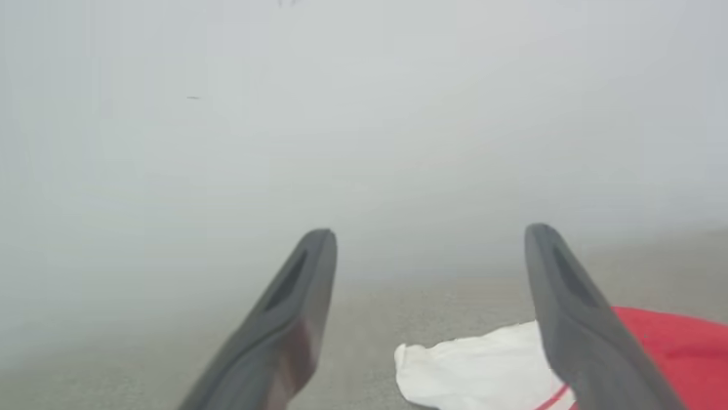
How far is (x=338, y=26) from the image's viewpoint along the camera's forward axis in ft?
1.664

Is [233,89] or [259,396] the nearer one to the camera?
[259,396]

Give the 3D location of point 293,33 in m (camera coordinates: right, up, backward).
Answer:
(-0.070, 0.174, -0.506)

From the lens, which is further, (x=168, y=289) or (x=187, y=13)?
(x=168, y=289)

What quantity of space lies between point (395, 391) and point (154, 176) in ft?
1.182

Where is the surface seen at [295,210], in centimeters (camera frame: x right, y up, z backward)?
(-7.8, -0.7, -58.7)

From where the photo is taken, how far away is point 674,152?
62.5cm

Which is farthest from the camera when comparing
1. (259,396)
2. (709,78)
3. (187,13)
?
(709,78)

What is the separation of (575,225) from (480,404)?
43.8cm

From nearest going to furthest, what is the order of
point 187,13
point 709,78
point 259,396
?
1. point 259,396
2. point 187,13
3. point 709,78

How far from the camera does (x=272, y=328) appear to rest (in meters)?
0.081

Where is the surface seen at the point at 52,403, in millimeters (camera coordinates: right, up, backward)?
(-220, -142, -376)

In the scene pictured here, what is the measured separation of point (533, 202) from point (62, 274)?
565mm

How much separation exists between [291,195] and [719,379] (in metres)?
0.456

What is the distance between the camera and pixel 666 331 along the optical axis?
1.044 ft

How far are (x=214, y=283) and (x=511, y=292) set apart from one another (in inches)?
14.27

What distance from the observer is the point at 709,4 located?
1.771ft

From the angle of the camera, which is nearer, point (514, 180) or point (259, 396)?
point (259, 396)

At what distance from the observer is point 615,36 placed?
54.4 centimetres

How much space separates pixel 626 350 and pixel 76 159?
57.5 cm

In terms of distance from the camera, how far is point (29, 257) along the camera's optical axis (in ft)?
1.877

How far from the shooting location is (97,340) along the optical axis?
625 millimetres

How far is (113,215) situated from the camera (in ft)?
1.849
